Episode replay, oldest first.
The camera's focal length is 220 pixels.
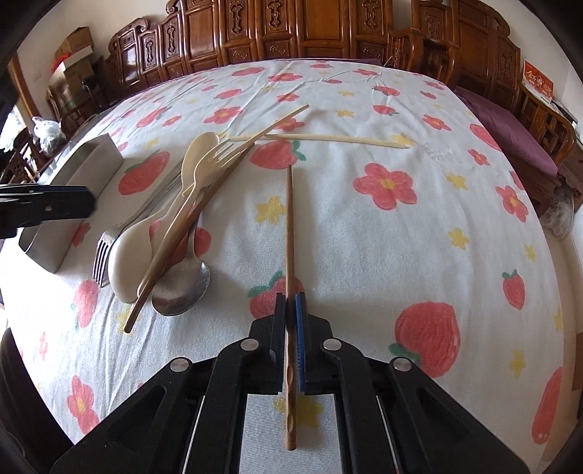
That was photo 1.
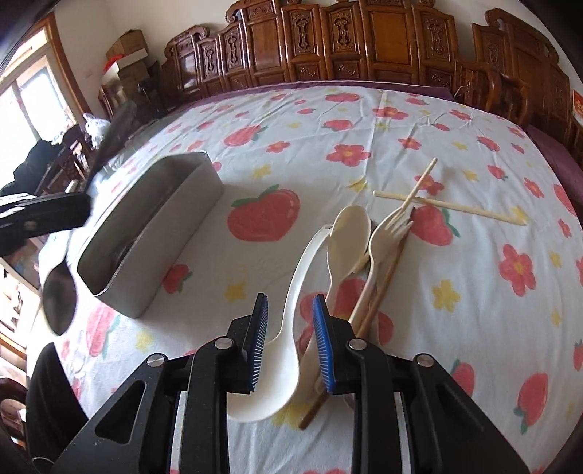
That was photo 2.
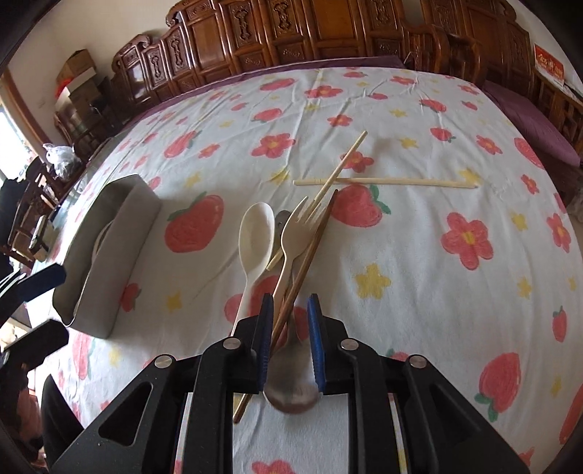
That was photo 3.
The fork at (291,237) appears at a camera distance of 17.5 centimetres.
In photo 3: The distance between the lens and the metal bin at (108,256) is 18.5 centimetres.
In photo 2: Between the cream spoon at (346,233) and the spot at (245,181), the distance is 16.1 centimetres.
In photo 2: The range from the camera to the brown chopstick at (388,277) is 15.7 centimetres.
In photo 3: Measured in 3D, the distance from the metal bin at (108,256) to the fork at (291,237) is 19.9 centimetres.
